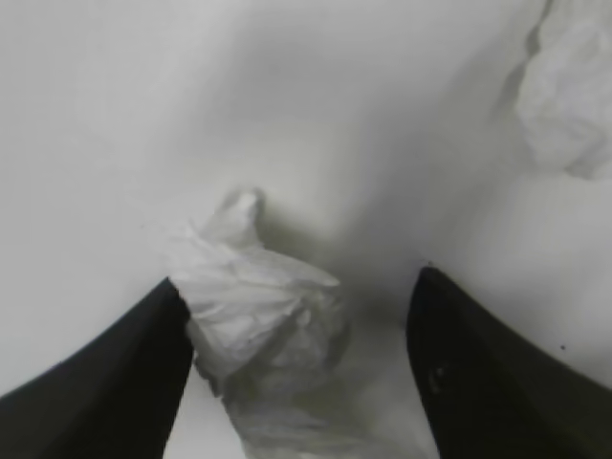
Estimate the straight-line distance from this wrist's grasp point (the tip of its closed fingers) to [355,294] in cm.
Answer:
1.4

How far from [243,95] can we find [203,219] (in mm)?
32

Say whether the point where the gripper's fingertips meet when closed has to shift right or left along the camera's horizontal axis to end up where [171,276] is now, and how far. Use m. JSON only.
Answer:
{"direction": "left", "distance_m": 0.031}

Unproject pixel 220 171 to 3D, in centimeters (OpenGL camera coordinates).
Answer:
(-2.1, 1.0, -11.1)

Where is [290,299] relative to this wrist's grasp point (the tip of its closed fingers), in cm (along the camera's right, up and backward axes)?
(-0.3, 0.6, 1.6)

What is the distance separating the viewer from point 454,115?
10.0cm

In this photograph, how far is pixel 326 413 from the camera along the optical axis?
0.130 m

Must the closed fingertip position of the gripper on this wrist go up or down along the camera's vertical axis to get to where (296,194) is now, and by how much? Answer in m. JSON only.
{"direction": "up", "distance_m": 0.030}

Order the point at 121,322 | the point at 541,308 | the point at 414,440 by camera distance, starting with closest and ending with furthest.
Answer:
the point at 121,322 → the point at 541,308 → the point at 414,440

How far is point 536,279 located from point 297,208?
59 mm

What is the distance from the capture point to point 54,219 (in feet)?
0.398

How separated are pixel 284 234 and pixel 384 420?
0.063m

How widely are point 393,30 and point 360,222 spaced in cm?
4.3

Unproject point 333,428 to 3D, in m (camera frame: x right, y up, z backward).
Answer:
(0.007, -0.060, -0.130)

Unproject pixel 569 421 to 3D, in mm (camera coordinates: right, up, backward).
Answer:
(34, -27, -61)

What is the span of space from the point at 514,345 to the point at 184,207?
7.9 cm

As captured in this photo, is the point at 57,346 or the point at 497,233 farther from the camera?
the point at 57,346

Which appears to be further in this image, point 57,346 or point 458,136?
point 57,346

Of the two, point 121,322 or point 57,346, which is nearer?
point 121,322

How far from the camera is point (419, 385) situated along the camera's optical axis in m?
0.115

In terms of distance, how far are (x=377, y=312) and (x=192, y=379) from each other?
0.058m

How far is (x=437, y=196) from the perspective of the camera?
0.107m

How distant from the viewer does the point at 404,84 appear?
0.099 m

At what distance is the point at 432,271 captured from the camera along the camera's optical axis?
114mm

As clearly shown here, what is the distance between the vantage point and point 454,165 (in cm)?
10.4

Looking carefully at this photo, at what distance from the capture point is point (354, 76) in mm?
99

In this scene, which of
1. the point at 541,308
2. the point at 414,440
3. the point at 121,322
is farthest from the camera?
the point at 414,440
